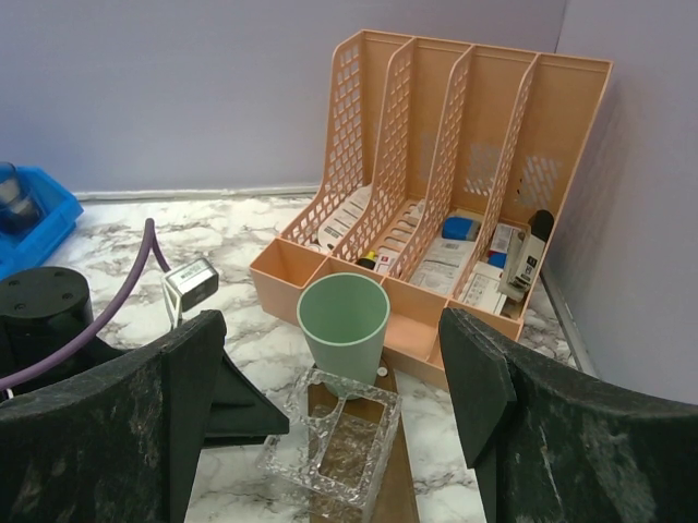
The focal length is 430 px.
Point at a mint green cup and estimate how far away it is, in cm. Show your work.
Position in the image: (343, 311)
Endpoints: (330, 371), (351, 273)
Size in the image = √((351 - 330)² + (371 - 273)²) = 100 px
True size ≈ 9.8 cm
Depth = focal length · true size / size in the image = 430 · 9.8 / 100 = 42.1 cm
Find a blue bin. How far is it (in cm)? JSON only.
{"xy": [27, 251], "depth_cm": 64.6}
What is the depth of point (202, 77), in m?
0.677
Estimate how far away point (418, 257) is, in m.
0.631
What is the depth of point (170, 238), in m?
0.725
